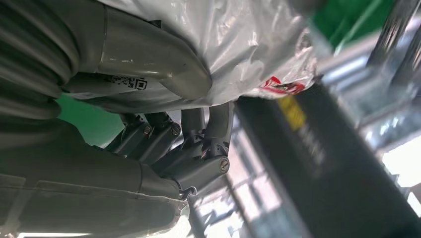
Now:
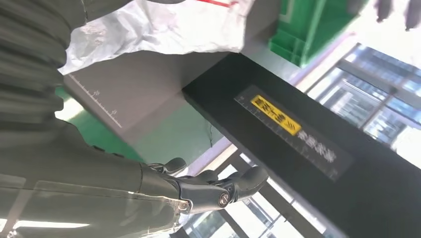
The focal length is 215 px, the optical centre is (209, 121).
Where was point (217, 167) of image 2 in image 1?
hidden
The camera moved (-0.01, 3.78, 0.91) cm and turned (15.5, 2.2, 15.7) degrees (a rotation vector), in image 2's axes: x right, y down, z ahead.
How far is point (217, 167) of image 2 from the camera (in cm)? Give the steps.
Same point in image 1: hidden, so can't triangulate
Depth ≈ 282.1 cm
